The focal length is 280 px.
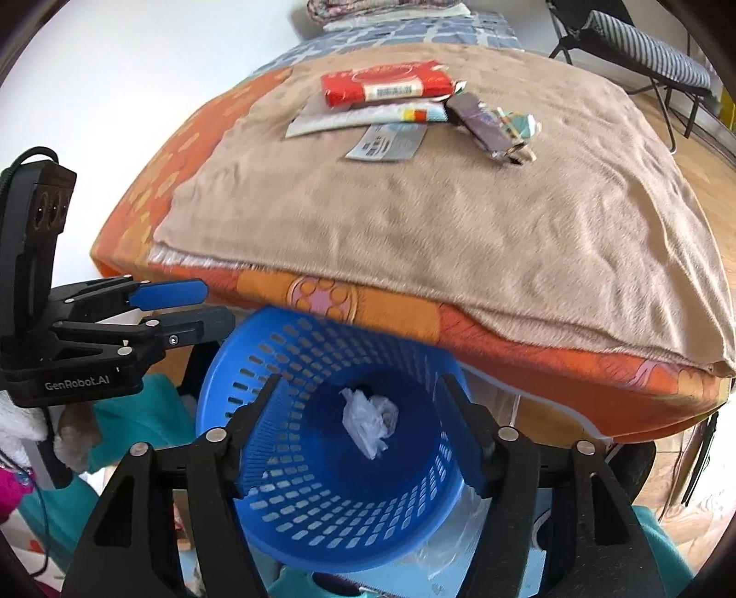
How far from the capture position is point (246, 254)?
0.223 m

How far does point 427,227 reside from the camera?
0.179 meters

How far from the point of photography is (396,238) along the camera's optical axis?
185 mm

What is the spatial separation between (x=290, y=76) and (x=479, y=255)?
558 millimetres

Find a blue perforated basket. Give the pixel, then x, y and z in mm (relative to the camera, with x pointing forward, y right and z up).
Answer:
(285, 514), at (225, -79, -215)

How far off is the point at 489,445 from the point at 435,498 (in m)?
0.149

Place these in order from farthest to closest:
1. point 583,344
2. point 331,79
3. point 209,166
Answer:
point 209,166 > point 331,79 > point 583,344

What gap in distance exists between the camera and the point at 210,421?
0.782ft

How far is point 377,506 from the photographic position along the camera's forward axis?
11.50 inches

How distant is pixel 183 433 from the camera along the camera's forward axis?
36.2cm

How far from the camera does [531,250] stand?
155mm

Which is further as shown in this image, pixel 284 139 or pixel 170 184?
pixel 170 184

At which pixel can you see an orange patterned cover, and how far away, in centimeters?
(552, 353), 13.6 centimeters

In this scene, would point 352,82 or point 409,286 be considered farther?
point 352,82

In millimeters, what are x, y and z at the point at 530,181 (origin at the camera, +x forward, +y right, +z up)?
(171, 127, 94)

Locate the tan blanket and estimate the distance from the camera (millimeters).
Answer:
(437, 220), 178 millimeters

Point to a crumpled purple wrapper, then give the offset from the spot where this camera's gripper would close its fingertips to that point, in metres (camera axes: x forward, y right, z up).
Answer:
(494,123), offset (0.048, 0.106, 0.185)

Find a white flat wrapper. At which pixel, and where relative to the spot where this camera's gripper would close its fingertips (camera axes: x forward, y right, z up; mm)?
(368, 117), offset (109, 5, 225)

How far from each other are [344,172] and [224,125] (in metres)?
0.411

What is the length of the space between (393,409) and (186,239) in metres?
0.358

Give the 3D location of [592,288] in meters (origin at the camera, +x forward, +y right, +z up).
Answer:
(0.135, 0.146, 0.011)

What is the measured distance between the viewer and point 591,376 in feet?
0.410

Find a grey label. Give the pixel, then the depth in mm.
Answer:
(388, 142), 223 mm
